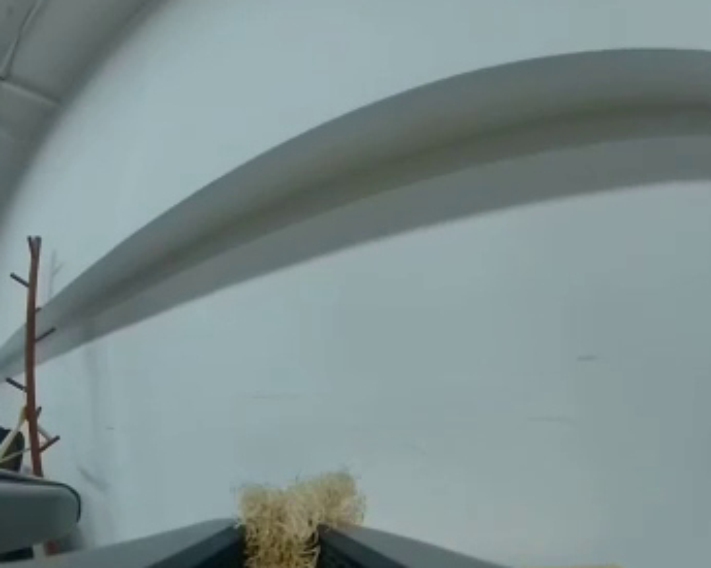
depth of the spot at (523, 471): 40.3 centimetres
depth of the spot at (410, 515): 42.9 centimetres
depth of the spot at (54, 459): 81.5 centimetres
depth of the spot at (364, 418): 49.6 centimetres
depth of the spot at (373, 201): 58.7 centimetres
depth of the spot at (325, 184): 62.5 centimetres
